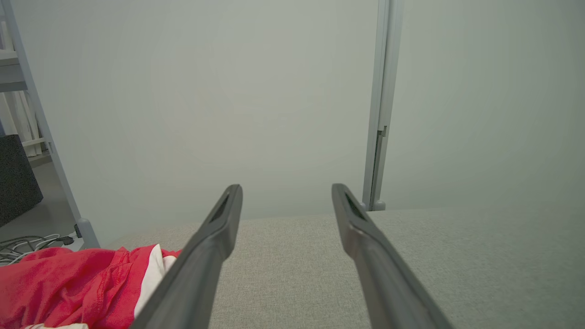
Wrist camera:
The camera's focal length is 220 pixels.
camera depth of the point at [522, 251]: 0.327 meters
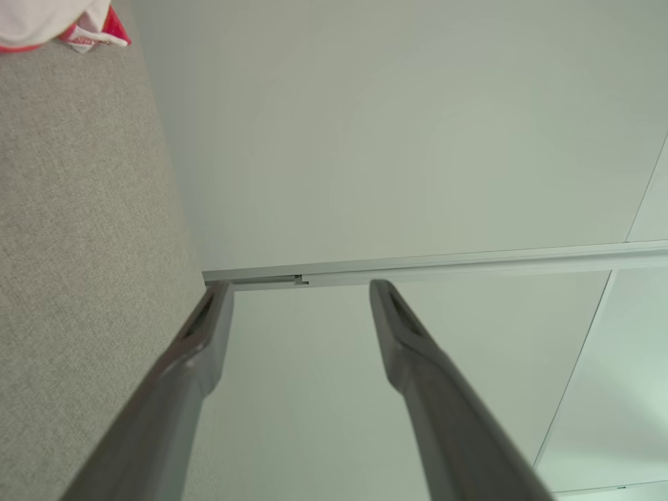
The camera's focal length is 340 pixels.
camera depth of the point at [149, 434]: 0.061 meters
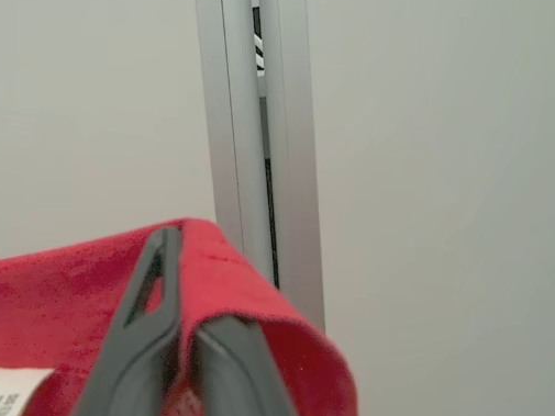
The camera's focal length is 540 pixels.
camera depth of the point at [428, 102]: 0.345 meters
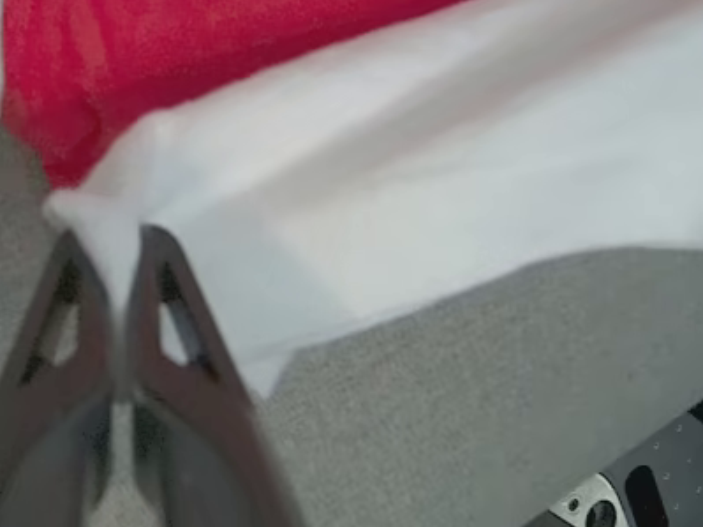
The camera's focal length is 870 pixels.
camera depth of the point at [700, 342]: 0.291 meters
